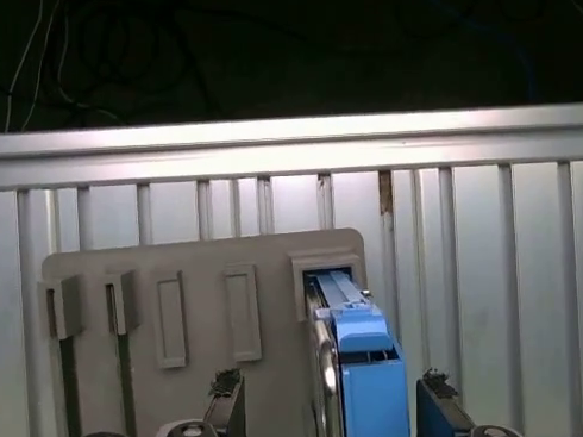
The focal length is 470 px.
As far as I can tell, the grey holder at pixel (x=182, y=280) is 0.300 m from the camera.
The distance from the grey holder at pixel (x=182, y=280) to the ribbed metal worktop at pixel (x=526, y=268) is 0.226 m.
The distance from the camera to the ribbed metal worktop at pixel (x=526, y=268) is 0.314 m.
